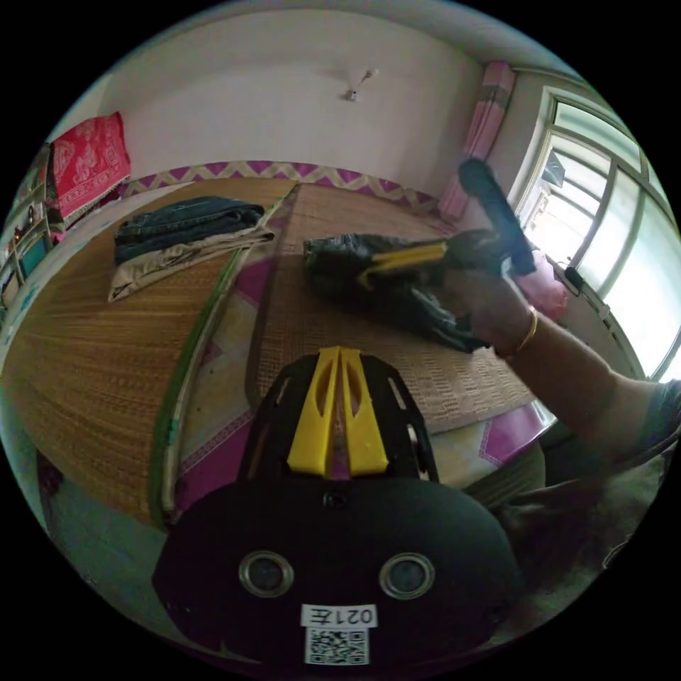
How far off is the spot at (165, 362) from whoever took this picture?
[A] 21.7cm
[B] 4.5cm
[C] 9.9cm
A

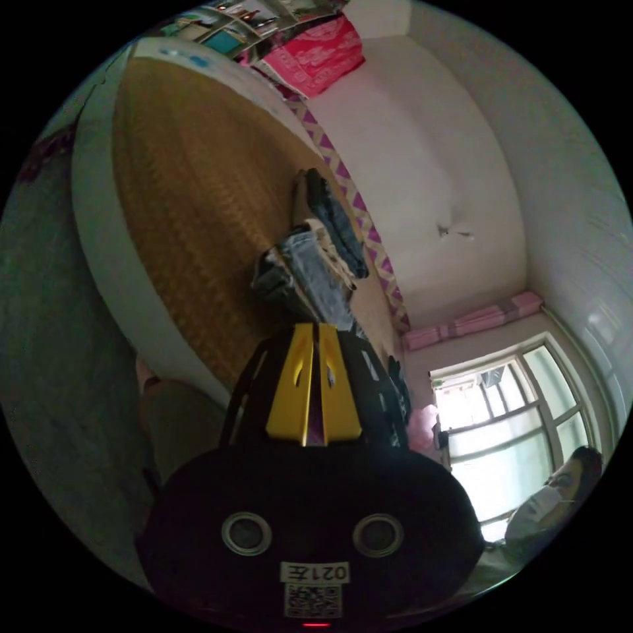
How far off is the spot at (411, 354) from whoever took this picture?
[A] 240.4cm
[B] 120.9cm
A

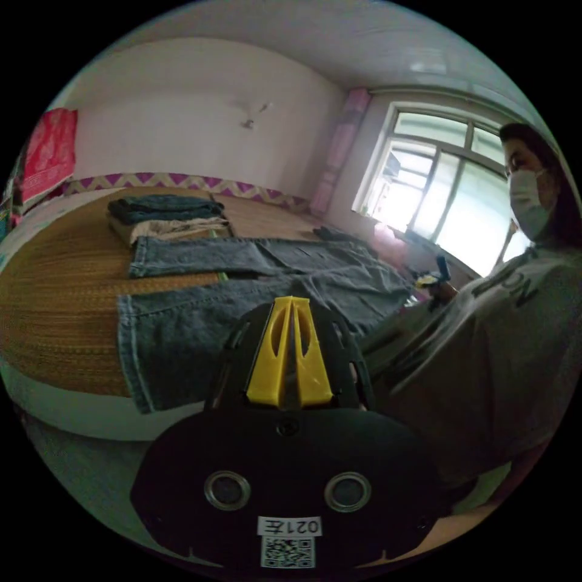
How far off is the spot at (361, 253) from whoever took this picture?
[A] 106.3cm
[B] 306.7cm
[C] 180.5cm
A

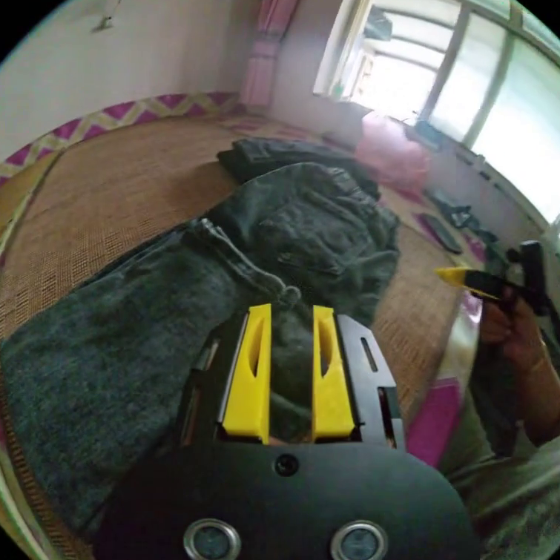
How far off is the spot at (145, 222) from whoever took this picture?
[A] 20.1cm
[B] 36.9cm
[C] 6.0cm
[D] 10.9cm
B

